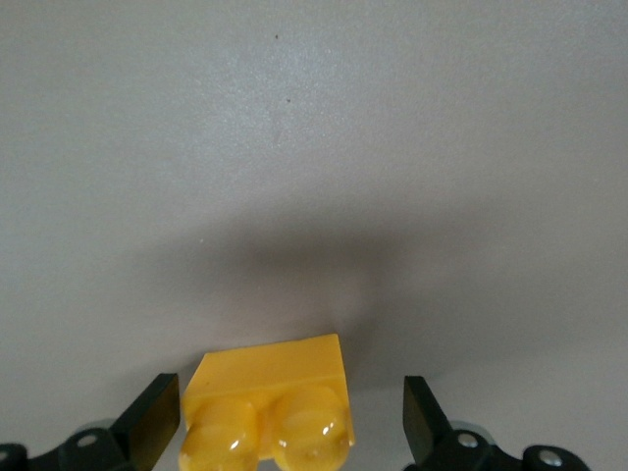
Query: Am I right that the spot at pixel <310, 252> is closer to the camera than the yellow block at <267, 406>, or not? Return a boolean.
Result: false
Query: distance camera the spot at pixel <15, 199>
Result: approx. 16 cm
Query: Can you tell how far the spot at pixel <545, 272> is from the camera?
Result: approx. 17 cm
